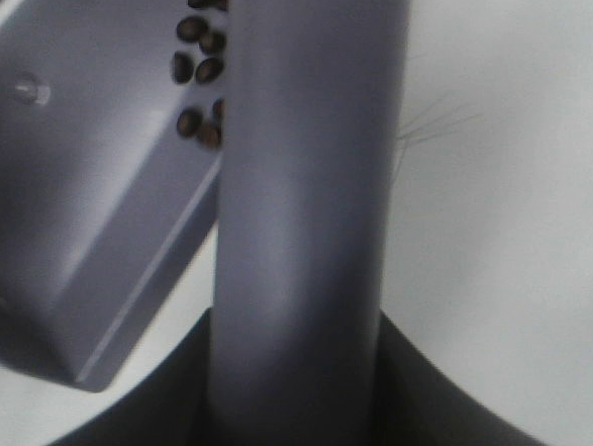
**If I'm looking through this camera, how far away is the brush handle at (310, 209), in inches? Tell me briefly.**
Somewhere near 3.3 inches.

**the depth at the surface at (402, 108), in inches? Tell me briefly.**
About 6.3 inches from the camera.

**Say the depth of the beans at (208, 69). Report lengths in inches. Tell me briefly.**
6.2 inches from the camera.

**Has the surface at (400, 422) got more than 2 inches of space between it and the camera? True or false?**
True

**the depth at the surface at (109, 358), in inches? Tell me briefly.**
7.0 inches from the camera.

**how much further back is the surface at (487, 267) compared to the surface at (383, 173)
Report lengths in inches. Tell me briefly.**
I'd say 3.2 inches.

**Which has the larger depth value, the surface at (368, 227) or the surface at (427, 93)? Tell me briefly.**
It would be the surface at (427, 93).

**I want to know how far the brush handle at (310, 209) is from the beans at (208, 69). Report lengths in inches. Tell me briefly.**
roughly 3.6 inches

